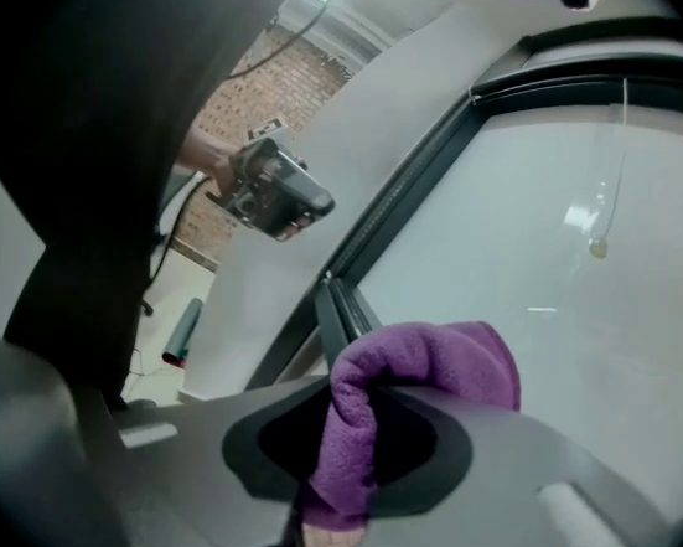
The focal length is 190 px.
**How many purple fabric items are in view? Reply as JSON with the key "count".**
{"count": 1}

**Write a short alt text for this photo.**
A tilted wrist-camera view of a room shows a purple fabric item in front of the gripper, beside a large dark-framed glossy panel.

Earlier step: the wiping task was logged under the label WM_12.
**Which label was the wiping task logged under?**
The wiping task was logged under the label WM_12.

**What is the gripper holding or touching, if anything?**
A purple cloth

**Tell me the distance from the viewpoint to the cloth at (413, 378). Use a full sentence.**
The cloth at (413, 378) is at a depth of 8.7cm.

